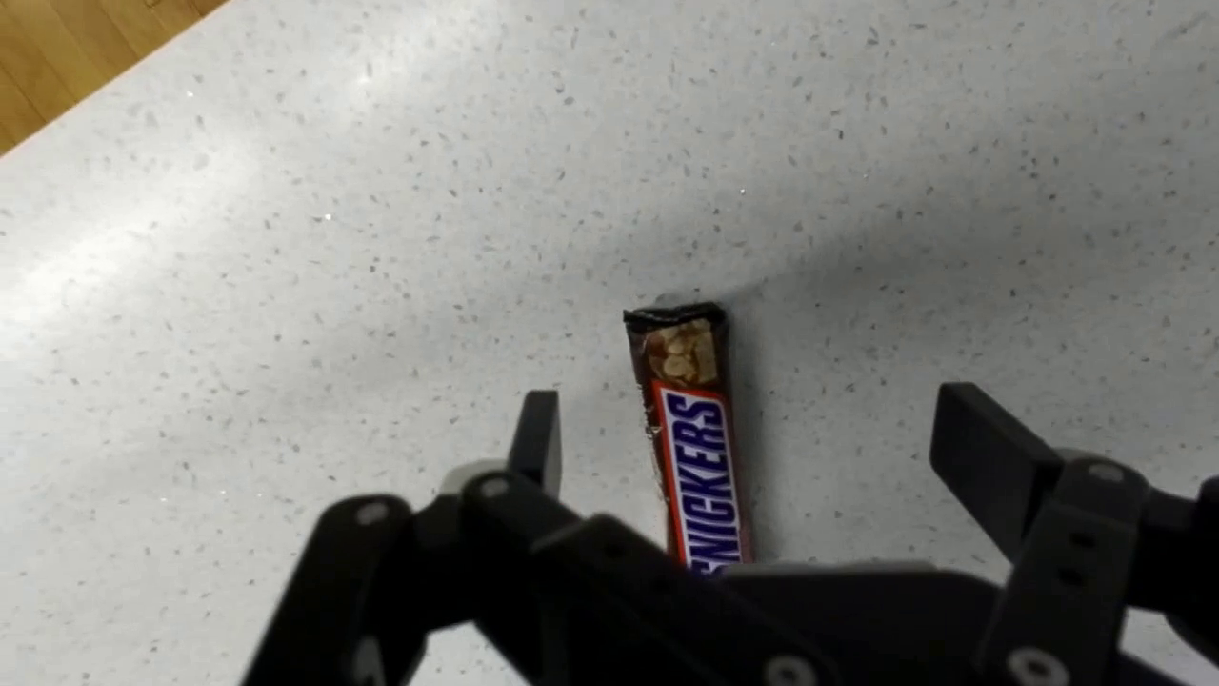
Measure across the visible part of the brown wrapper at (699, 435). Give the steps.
Real span ≈ 2.7 cm
Edge pixels: (653, 445), (731, 429)
Apparent span = √((731 − 653)² + (445 − 429)²) = 80 px
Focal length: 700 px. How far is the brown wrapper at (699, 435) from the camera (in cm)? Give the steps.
Distance from the camera = focal length × real span ÷ apparent span = 700 × 2.7 ÷ 80 = 23.6 cm
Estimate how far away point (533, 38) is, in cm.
22.1
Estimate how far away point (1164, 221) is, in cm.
24.0
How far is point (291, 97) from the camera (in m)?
0.22
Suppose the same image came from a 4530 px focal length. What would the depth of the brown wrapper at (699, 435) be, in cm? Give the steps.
Distance from the camera = focal length × real span ÷ apparent span = 4530 × 2.7 ÷ 80 = 152.9 cm
